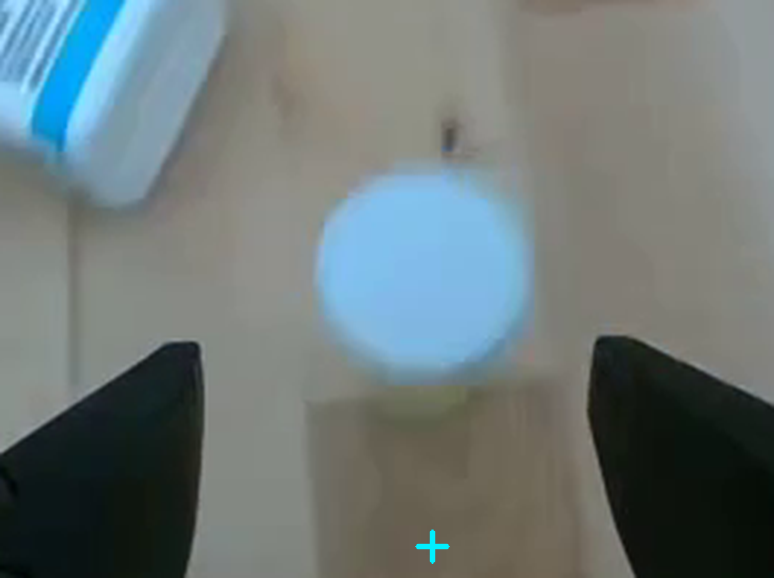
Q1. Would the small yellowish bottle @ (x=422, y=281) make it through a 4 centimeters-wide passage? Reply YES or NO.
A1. YES

